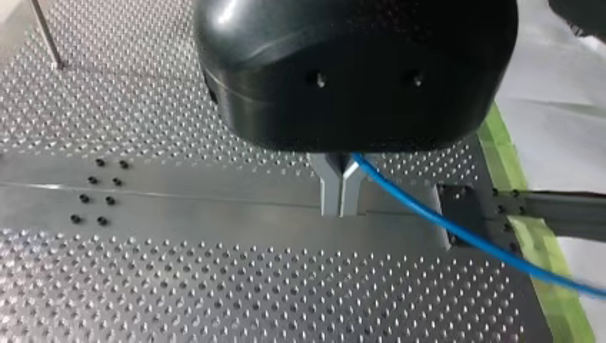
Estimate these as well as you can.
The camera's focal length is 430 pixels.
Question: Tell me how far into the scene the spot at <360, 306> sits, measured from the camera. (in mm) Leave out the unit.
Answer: 475

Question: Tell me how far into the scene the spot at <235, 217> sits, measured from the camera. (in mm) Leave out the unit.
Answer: 532

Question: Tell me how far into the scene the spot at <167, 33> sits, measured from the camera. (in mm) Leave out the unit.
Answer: 761

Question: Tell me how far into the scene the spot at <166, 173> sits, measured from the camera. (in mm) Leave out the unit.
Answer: 566

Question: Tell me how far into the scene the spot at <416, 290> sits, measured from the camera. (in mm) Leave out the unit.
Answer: 494

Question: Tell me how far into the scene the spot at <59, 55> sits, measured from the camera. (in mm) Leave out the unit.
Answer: 672

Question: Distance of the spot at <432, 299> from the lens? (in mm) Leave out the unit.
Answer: 490

